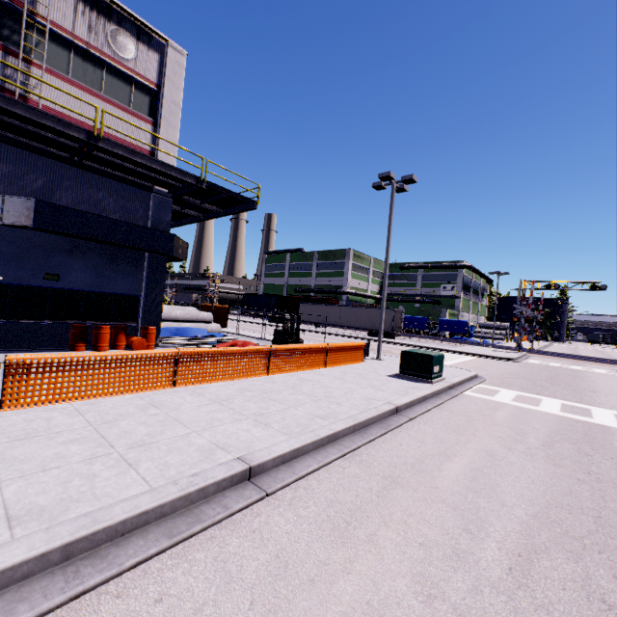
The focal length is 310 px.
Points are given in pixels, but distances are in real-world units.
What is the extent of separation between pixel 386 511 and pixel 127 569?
10.0ft

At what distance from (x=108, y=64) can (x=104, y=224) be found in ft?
24.2

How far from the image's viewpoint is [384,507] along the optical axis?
427 centimetres

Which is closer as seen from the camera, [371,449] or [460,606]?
[460,606]

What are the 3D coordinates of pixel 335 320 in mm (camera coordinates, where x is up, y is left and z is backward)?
(-1606, -3663, -41125)

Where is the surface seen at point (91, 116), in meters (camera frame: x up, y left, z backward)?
(8.17, 9.24, -13.11)

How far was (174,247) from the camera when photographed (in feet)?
49.0

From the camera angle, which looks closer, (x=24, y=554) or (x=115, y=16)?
(x=24, y=554)

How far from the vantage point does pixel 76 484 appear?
148 inches

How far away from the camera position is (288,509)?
13.3ft

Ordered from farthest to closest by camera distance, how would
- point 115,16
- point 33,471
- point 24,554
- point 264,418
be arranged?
point 115,16 → point 264,418 → point 33,471 → point 24,554

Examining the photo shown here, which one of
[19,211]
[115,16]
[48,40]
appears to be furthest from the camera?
[115,16]

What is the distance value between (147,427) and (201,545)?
9.37ft

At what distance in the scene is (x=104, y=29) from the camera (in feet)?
43.6

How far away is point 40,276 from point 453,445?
1540cm

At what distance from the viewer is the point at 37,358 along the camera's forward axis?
6.00 meters

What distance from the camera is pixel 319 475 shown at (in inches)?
195

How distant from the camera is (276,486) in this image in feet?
14.5

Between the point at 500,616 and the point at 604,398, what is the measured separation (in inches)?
602

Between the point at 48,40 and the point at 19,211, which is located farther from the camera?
the point at 48,40

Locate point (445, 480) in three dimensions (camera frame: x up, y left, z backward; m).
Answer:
(-2.88, -2.30, -5.16)

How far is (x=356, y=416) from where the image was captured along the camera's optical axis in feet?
23.3

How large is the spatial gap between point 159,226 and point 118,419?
39.4 ft
